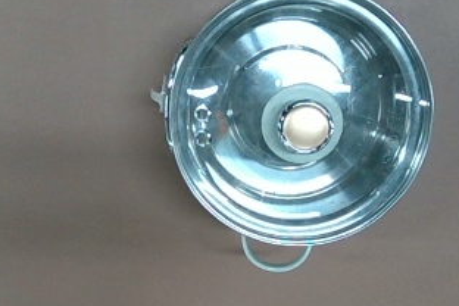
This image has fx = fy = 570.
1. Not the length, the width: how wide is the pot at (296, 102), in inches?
9.7 inches.
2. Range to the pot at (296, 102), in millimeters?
480 millimeters.
